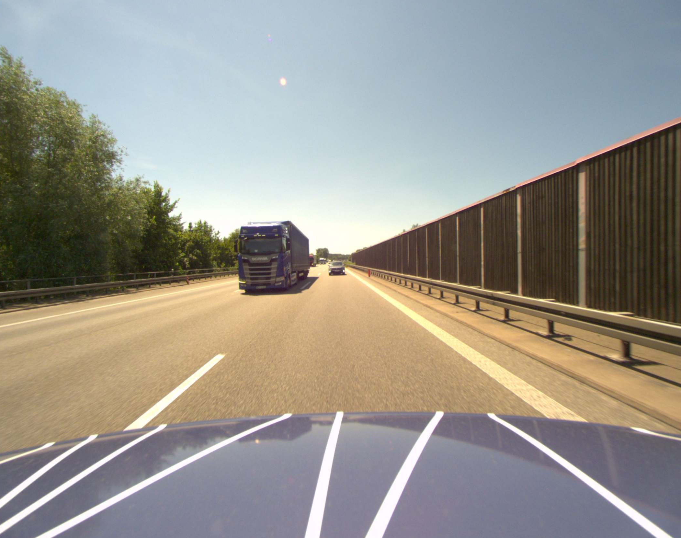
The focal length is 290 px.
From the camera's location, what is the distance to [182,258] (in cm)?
3106

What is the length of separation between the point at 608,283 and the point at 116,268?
2822 centimetres

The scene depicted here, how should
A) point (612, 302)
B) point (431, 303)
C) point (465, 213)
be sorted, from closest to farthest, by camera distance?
point (612, 302) → point (431, 303) → point (465, 213)

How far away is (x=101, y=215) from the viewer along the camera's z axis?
20.0 meters

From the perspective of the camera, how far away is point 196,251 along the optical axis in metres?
34.5

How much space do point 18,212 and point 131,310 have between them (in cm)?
1016

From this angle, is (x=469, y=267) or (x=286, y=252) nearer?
(x=469, y=267)

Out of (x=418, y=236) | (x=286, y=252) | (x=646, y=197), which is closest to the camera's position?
(x=646, y=197)

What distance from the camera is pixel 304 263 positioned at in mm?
25417

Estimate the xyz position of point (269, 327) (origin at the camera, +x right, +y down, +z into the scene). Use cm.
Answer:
(-178, 149, 748)

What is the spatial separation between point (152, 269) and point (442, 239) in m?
24.6

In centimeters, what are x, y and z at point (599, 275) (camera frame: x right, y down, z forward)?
(481, 11, 545)

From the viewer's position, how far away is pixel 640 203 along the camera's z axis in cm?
466

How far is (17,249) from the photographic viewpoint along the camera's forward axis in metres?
16.4

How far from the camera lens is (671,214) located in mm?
4255

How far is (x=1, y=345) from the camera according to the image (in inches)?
268

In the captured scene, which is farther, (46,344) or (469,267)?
(469,267)

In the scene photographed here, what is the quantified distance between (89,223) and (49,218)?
228cm

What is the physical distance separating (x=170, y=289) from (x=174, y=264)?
331 inches

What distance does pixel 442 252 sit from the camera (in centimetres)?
1349

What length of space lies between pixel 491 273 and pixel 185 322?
9.39 m

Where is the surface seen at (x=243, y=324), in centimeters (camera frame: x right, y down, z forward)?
(-267, 152, 815)

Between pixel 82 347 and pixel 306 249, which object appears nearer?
pixel 82 347
